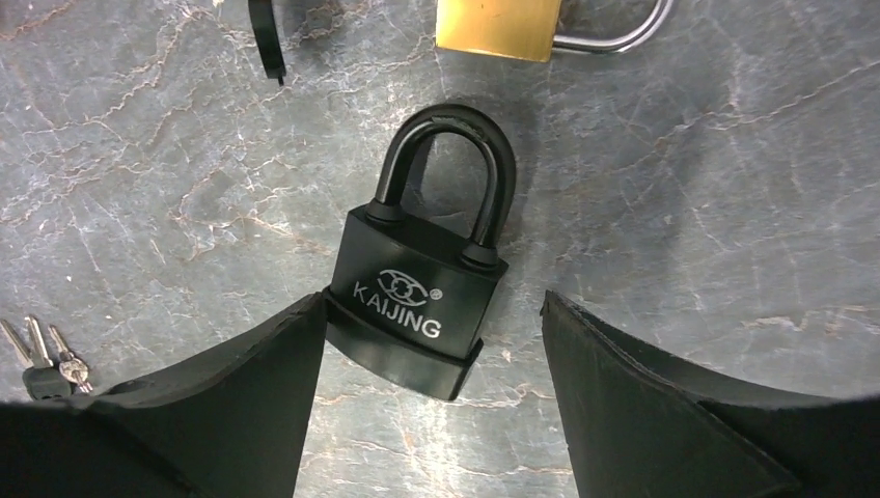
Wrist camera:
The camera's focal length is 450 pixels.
<question>What would the coordinates of the black padlock be in the camera's reference frame (x right, y up, z backward), in inches?</question>
<answer>(-0.2, -0.3, -5.2)</answer>
<question>Give me the position of the key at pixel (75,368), taking the gripper's closed fingertip point as the reference, in inches along the camera axes (x right, y up, z backward).</question>
<answer>(-7.9, -1.9, -3.9)</answer>
